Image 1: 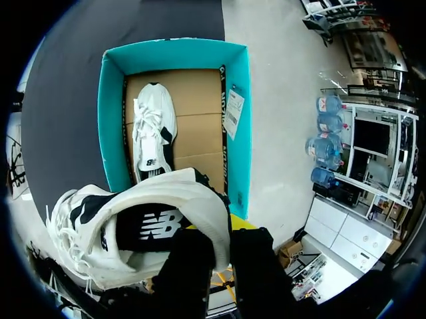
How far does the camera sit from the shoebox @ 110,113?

About 0.19 m.

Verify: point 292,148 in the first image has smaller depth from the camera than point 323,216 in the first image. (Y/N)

Y.

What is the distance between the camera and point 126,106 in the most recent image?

About 0.28 m.

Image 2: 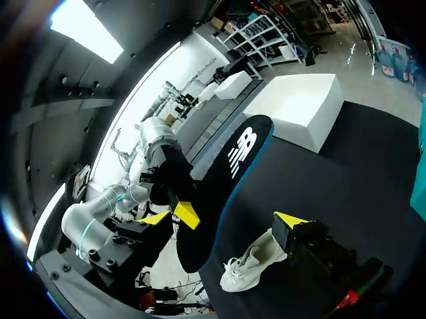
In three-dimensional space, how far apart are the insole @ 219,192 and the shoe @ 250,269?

About 0.26 m.

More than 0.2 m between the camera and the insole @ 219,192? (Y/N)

N.

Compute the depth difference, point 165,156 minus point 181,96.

About -1.09 m.

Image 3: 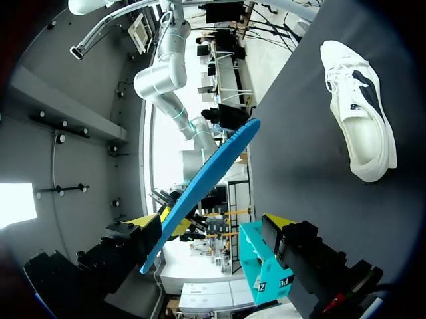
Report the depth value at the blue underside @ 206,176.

About 0.13 m.

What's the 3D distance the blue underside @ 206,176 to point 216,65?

About 3.81 m.

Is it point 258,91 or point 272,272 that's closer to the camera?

Point 272,272.

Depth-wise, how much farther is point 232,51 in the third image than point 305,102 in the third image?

About 2.70 m.

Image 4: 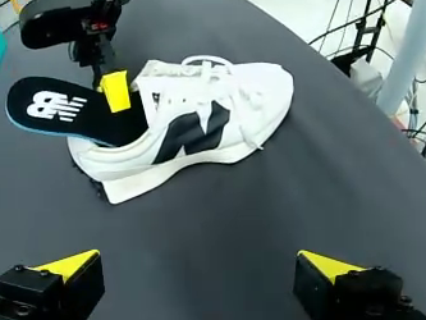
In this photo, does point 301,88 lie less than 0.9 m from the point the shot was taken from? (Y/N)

Y.

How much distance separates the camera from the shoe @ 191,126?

About 0.28 m.

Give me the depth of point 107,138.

About 0.25 m.

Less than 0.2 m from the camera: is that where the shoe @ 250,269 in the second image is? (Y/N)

N.

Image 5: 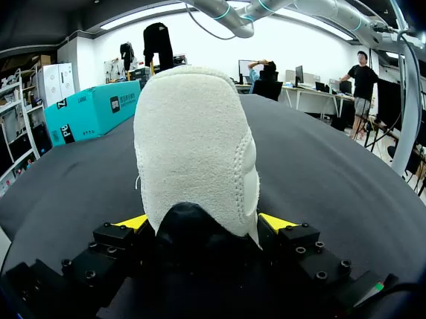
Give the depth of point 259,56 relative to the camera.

About 2.68 m.

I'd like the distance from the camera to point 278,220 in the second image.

About 0.09 m.

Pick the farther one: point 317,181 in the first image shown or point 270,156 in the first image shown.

Point 317,181 in the first image shown.

